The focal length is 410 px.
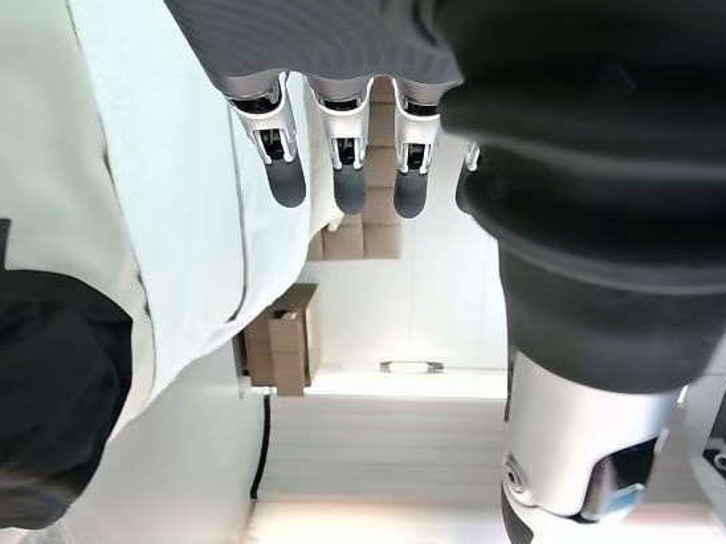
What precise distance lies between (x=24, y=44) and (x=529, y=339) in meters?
0.52

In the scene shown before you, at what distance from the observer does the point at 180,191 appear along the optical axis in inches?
25.88

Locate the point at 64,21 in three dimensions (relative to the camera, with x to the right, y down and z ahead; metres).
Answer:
(-0.300, -0.251, 0.439)

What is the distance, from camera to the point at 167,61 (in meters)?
0.62

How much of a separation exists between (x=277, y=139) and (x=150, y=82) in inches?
21.43

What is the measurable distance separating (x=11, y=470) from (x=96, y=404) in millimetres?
81

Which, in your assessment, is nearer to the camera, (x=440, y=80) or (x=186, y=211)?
(x=440, y=80)

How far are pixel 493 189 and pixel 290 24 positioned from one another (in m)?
0.04

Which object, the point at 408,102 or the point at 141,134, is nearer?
the point at 408,102

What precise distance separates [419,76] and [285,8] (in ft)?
0.09

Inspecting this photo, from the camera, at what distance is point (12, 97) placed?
1.257 feet

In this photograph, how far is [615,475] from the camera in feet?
0.20

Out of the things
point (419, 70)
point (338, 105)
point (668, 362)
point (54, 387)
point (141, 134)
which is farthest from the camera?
point (141, 134)

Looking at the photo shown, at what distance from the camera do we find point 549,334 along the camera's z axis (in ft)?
0.19

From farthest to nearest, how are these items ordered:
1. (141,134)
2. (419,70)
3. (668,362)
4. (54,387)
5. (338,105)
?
(141,134)
(54,387)
(338,105)
(419,70)
(668,362)

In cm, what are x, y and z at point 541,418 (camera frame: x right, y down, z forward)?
(2.8, 2.3, 6.3)

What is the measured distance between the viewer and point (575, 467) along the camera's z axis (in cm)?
6.1

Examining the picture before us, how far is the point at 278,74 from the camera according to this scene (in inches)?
3.79

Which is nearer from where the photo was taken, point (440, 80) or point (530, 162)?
point (530, 162)

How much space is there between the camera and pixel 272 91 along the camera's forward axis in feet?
0.34

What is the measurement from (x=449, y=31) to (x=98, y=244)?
1.735ft

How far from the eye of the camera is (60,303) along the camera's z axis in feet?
1.21

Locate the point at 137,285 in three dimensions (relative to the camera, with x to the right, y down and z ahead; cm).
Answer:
(-29.5, 1.9, 55.3)
